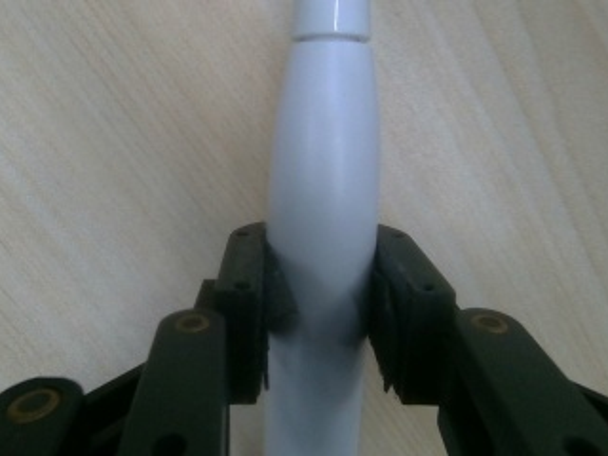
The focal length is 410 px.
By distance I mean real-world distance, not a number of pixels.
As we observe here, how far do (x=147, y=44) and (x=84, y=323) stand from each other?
8.4cm

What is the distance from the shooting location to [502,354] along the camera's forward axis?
0.064 m

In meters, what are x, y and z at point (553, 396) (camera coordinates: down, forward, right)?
(0.022, 0.056, 0.033)

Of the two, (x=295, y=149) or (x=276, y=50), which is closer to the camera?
(x=295, y=149)

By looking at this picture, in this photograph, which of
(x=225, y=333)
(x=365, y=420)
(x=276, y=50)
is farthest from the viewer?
(x=365, y=420)

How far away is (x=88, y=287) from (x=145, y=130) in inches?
2.00

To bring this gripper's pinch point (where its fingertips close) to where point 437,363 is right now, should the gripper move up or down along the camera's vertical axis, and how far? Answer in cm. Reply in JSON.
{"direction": "down", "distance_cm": 1.8}

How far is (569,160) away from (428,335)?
0.275 feet

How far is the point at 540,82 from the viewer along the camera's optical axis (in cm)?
11.9

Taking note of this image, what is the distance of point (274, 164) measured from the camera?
86 mm

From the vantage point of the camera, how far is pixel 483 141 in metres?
0.121

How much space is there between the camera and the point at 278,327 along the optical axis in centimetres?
9.0

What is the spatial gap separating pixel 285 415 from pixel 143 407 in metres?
0.050

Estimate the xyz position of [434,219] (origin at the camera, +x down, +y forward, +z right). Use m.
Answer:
(-0.003, 0.125, 0.038)

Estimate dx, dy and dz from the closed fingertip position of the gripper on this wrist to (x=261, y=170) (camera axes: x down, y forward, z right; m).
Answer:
(-0.023, 0.004, -0.014)

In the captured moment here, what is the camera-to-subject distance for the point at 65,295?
120mm

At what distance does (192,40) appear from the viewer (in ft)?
0.352

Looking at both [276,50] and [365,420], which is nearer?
[276,50]

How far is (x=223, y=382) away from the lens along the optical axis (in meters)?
0.057

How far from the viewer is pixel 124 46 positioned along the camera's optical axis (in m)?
0.106

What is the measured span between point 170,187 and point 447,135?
3.16 inches

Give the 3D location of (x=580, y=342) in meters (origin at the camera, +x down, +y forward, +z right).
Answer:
(0.038, 0.140, 0.090)

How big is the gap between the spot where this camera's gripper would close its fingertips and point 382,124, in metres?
0.041

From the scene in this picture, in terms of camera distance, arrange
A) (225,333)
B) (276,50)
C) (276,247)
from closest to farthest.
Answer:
1. (225,333)
2. (276,247)
3. (276,50)

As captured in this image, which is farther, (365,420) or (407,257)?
(365,420)

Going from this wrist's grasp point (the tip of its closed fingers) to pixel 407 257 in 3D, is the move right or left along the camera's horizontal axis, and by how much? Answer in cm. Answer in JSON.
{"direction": "right", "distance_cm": 2.0}

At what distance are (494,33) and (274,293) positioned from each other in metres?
0.092
